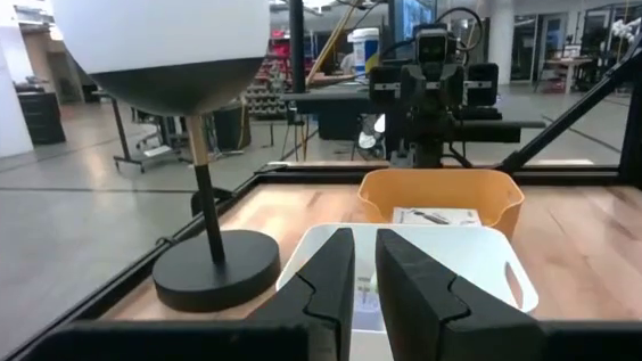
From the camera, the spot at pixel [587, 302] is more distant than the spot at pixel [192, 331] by 35 centimetres.
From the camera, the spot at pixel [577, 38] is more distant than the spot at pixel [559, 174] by 352 centimetres.
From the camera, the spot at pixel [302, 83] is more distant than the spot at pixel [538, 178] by 62 centimetres.
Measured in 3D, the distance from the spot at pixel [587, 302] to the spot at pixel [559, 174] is 40 centimetres.
